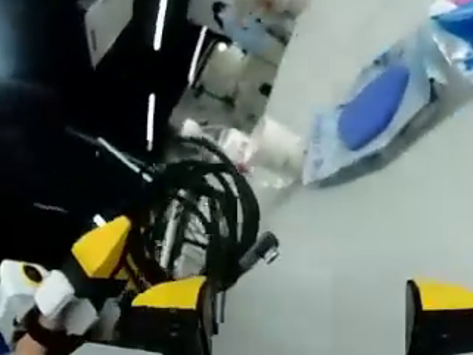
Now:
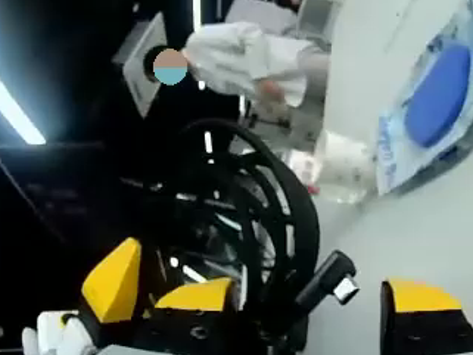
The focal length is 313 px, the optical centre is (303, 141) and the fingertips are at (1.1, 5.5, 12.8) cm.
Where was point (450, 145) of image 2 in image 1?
[372, 151]
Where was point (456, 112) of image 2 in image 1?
[384, 124]
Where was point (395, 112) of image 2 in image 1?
[331, 113]
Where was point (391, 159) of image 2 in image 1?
[319, 154]
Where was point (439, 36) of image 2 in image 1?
[387, 53]
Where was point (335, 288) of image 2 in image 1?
[254, 264]
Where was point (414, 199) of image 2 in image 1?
[334, 193]
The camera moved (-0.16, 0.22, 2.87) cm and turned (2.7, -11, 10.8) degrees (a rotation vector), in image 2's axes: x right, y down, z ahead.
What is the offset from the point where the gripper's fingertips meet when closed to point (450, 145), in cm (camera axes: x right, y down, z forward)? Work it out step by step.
In image 1: (372, 151)
Lens distortion: too large to triangulate
Estimated depth ≈ 21.9 cm
Right of the camera ≈ 11.1 cm
Down from the camera ≈ 0.3 cm
From the fingertips = (right, down, depth) - fingertips = (11.1, 0.3, 21.9) - (1.1, 5.5, 12.8) = (10.0, -5.2, 9.1) cm
If I closed now, would that point be between the fingertips? no
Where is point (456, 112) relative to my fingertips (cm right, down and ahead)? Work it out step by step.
In image 1: (384, 124)
Lens distortion: too large to triangulate
Estimated depth ≈ 22.8 cm
Right of the camera ≈ 12.2 cm
Down from the camera ≈ -2.3 cm
From the fingertips = (right, down, depth) - fingertips = (12.2, -2.3, 22.8) - (1.1, 5.5, 12.8) = (11.1, -7.8, 10.0) cm
If I closed now, would that point be between the fingertips? no
